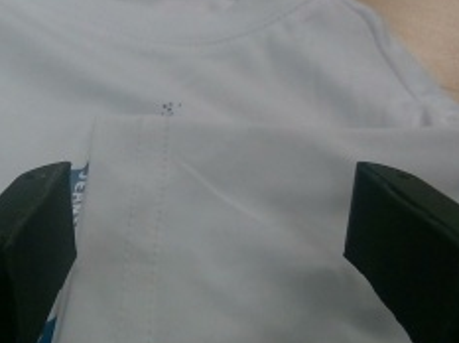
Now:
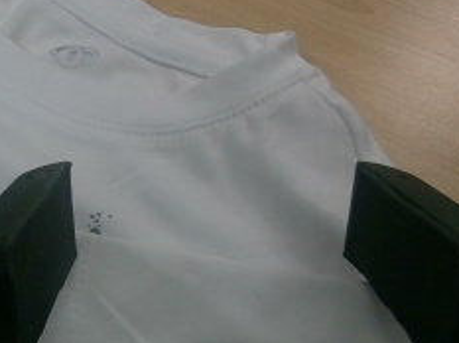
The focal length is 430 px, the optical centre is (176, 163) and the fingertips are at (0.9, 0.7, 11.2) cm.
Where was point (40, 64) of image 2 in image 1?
out of view
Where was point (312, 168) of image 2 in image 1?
[344, 58]
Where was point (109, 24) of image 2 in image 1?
out of view
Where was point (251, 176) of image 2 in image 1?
[293, 68]
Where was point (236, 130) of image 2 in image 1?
[276, 34]
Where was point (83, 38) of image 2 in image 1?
out of view
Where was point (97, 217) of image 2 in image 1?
[169, 107]
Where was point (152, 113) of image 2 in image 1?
[200, 28]
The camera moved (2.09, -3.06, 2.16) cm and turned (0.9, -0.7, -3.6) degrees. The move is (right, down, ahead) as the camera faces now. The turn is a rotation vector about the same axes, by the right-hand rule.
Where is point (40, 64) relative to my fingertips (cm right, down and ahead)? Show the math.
In image 1: out of view, so can't triangulate
Depth by eye ≈ 14.6 cm
Right of the camera = (x − centre x) × depth ÷ focal length = (40 − 176) × 14.6 ÷ 430 = -4.6 cm
Down from the camera = (y − centre y) × depth ÷ focal length = (64 − 163) × 14.6 ÷ 430 = -3.4 cm
From the fingertips = (right, down, depth) − fingertips = (-4.6, -3.4, 14.6) − (0.9, 0.7, 11.2) = (-5.5, -4.1, 3.4) cm
Between the fingers? no
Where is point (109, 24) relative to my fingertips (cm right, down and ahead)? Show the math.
In image 1: out of view, so can't triangulate
Depth by eye ≈ 15.7 cm
Right of the camera = (x − centre x) × depth ÷ focal length = (109 − 176) × 15.7 ÷ 430 = -2.4 cm
Down from the camera = (y − centre y) × depth ÷ focal length = (24 − 163) × 15.7 ÷ 430 = -5.1 cm
From the fingertips = (right, down, depth) − fingertips = (-2.4, -5.1, 15.7) − (0.9, 0.7, 11.2) = (-3.3, -5.8, 4.5) cm
Between the fingers? no
